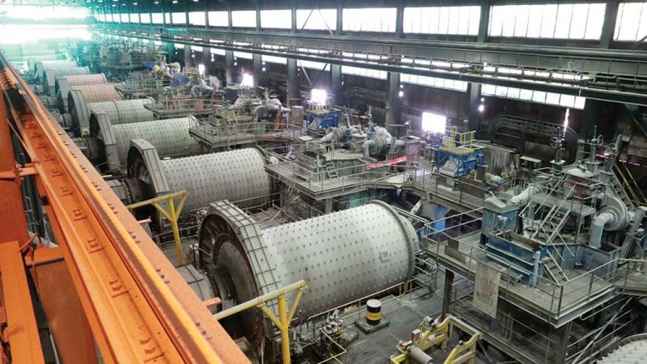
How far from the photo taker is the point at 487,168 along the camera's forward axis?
1748 cm

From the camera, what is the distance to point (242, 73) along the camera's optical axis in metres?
51.3

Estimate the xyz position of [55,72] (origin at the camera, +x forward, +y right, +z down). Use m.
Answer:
(39.16, -22.48, -9.21)

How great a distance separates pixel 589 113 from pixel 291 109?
14233mm

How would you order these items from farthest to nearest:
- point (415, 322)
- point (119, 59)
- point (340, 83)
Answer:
1. point (119, 59)
2. point (340, 83)
3. point (415, 322)

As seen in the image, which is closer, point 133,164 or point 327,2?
point 133,164

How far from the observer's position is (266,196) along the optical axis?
19.5 m

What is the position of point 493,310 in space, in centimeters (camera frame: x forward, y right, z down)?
(1038, 378, 285)

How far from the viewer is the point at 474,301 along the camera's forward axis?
1081 cm

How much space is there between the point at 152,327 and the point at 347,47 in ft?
107

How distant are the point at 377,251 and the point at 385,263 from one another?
1.35 ft

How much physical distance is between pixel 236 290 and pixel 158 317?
8493mm

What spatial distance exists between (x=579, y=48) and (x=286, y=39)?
24966mm

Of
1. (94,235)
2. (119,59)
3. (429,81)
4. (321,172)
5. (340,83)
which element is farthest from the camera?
(119,59)

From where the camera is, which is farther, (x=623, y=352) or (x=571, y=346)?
(x=571, y=346)

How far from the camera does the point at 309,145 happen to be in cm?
2034

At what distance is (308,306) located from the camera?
453 inches

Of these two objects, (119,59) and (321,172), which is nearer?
(321,172)

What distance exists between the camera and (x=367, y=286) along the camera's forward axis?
1252cm

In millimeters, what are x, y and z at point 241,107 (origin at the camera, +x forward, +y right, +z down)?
(25062, -4423, -4021)

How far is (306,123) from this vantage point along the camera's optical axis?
2641 cm

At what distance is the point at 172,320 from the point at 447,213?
56.5ft

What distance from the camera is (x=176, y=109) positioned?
1126 inches
